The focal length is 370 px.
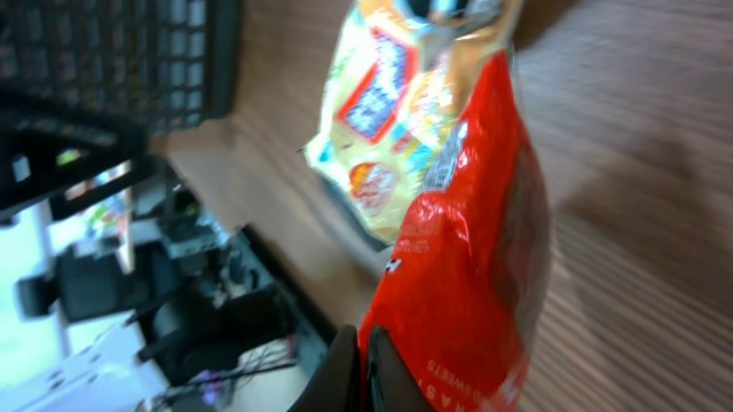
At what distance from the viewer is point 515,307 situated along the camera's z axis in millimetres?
128

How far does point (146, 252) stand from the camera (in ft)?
7.214

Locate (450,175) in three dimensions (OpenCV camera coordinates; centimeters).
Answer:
(3.0, -1.0, 12.6)

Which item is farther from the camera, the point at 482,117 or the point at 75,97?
the point at 75,97

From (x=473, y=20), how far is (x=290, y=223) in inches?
12.26

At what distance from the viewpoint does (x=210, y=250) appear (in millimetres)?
2195

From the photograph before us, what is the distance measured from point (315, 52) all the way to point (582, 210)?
0.907ft

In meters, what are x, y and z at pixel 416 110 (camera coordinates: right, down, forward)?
(0.037, -0.066, 0.257)

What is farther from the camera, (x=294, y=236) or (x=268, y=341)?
(x=294, y=236)

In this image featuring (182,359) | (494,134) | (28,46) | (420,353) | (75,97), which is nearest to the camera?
(420,353)

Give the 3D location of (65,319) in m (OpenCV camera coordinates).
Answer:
(-1.711, 0.660, 2.117)

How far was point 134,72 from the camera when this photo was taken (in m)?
0.422

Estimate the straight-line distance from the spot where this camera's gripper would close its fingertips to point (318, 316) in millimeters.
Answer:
341

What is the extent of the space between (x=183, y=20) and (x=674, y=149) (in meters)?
0.480

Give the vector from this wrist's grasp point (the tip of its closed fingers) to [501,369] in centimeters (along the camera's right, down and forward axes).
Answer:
(4.4, 1.7, 2.1)

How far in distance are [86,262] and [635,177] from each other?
244.6cm

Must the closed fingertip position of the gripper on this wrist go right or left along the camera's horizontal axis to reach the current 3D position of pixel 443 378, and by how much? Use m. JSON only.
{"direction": "right", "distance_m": 0.023}

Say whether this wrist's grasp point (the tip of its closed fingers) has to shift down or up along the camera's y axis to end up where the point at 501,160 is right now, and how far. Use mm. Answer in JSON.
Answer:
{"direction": "up", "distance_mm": 50}

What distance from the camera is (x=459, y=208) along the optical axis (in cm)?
11.7

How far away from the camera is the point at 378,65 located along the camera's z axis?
0.268 m

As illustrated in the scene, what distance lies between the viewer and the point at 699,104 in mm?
165

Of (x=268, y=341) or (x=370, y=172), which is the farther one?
(x=268, y=341)

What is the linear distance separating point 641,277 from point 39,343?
2949 millimetres

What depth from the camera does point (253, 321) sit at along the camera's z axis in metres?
0.393

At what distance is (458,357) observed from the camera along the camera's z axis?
106mm

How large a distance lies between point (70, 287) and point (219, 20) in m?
2.196

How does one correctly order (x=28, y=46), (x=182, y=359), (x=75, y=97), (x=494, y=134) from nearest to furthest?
1. (x=494, y=134)
2. (x=182, y=359)
3. (x=28, y=46)
4. (x=75, y=97)
